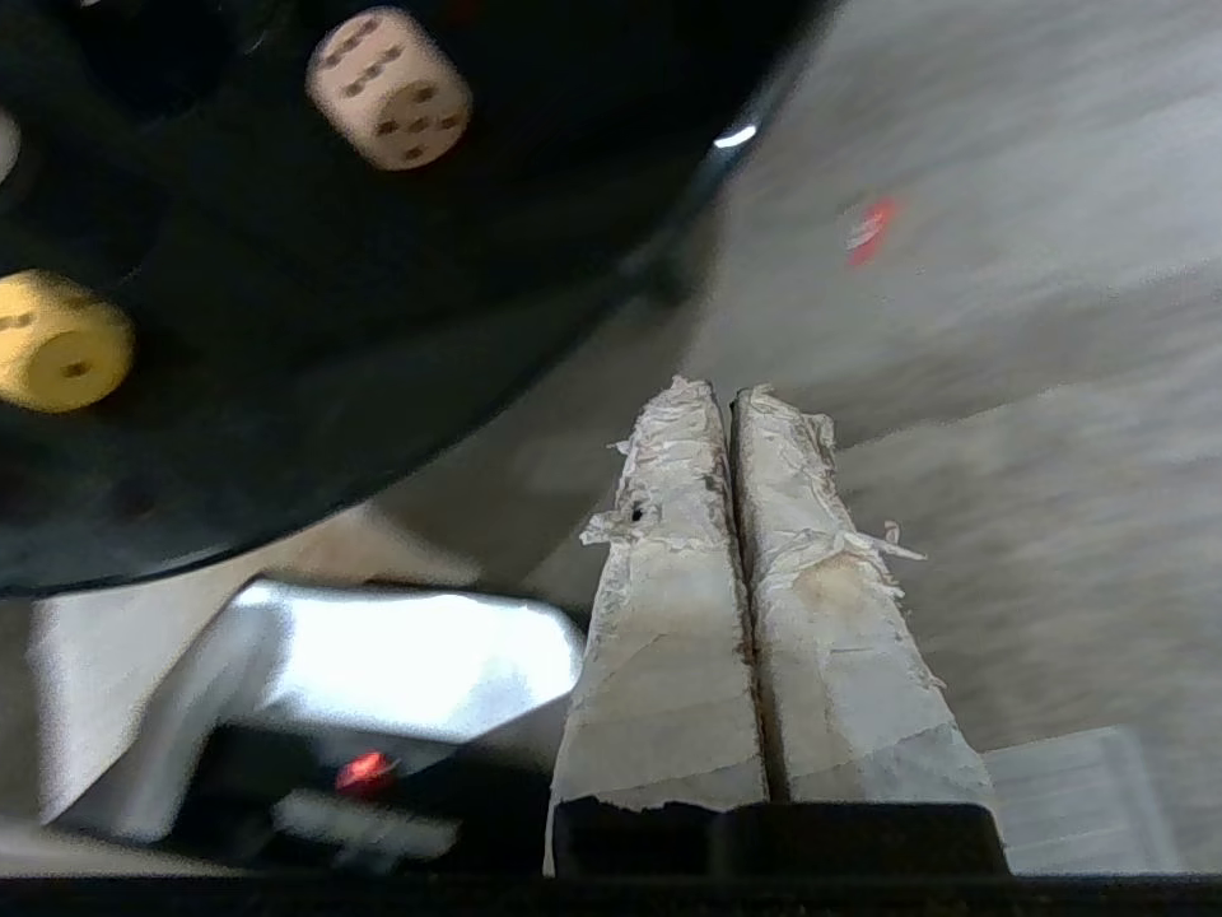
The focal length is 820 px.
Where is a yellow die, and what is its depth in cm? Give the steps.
Position in the image: (40, 339)
Edges: (12, 402), (72, 281)
Size in pixels = sqrt((72 - 12)^2 + (402 - 281)^2) = 135 px
True size ≈ 6.5 cm
Depth = focal length * true size / size in pixels = 820 * 6.5 / 135 = 39.5 cm
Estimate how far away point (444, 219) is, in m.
0.39
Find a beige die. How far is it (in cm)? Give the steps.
Position in the image: (390, 85)
Edges: (341, 135), (438, 49)
Size in pixels = sqrt((438 - 341)^2 + (135 - 49)^2) = 130 px
True size ≈ 5.7 cm
Depth = focal length * true size / size in pixels = 820 * 5.7 / 130 = 36.0 cm
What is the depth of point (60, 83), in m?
0.49
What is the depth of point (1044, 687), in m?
0.66
